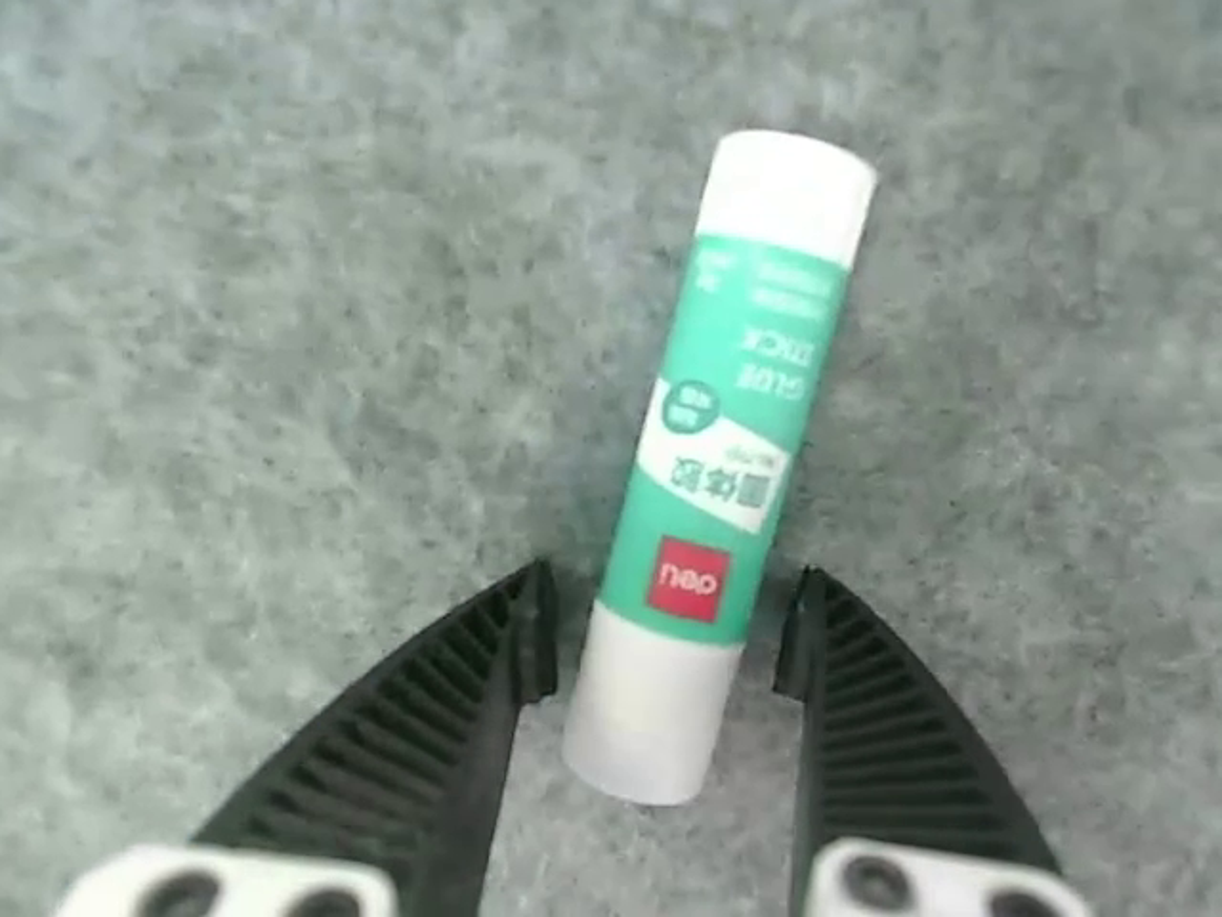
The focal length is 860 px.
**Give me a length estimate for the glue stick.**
Approx. 8.7 centimeters

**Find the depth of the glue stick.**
Approx. 10.6 centimeters

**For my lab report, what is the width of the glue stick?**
Approx. 2.0 centimeters

